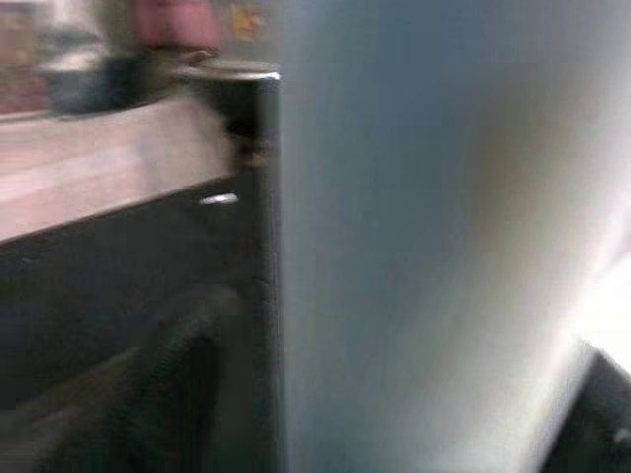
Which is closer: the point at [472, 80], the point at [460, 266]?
the point at [472, 80]

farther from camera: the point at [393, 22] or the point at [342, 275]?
the point at [342, 275]

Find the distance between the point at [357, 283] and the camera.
approx. 72mm

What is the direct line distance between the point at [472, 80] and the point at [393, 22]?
approx. 13mm

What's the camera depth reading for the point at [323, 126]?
approx. 61mm

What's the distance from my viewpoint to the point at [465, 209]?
approx. 69mm

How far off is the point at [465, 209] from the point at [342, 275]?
approx. 24mm

